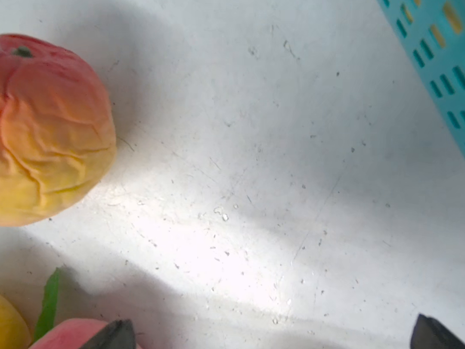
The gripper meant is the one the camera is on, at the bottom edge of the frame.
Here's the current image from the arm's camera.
The left/right gap between the gripper fingers and the peach at (1,126) measures 3.4 inches left.
The peach at (1,126) lies ahead of the gripper tips, along the gripper axis, by 1.0 inches.
